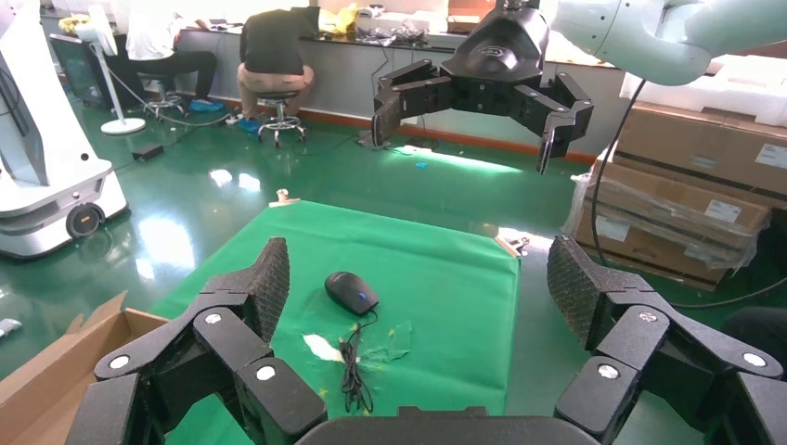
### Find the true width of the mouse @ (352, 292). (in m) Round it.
0.06 m

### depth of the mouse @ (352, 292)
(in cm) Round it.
68 cm

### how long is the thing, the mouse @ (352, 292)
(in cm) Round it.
9 cm

